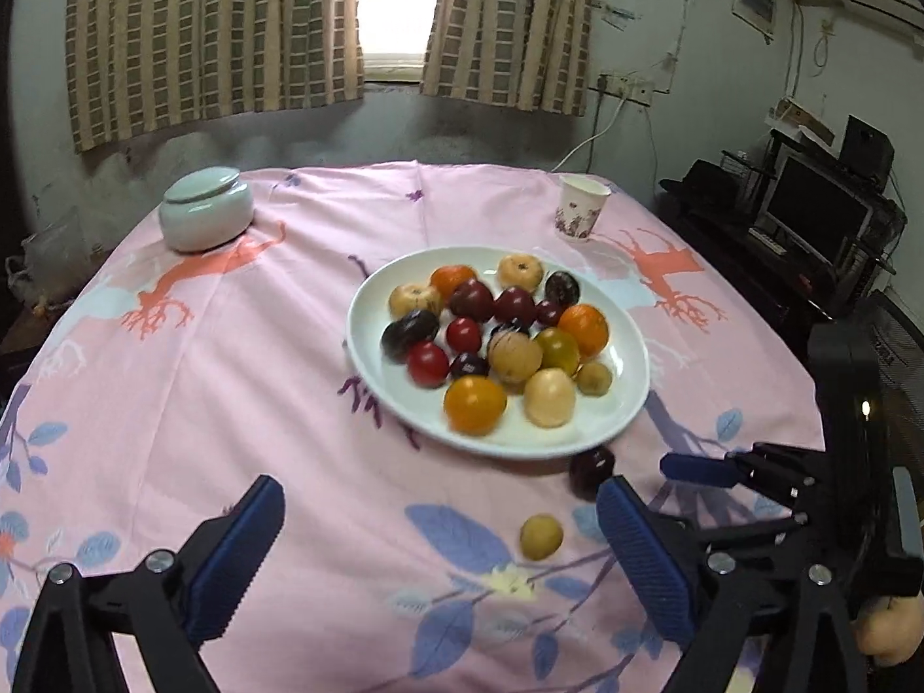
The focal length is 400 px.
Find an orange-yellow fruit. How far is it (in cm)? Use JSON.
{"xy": [474, 403], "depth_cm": 25.9}
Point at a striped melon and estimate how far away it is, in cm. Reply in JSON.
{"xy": [515, 356], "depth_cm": 27.8}
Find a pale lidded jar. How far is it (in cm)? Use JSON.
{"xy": [207, 209], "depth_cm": 41.5}
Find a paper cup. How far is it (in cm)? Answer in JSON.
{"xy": [582, 207], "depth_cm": 47.6}
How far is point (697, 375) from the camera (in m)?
0.338
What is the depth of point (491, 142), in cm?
108.2
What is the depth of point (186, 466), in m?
0.237
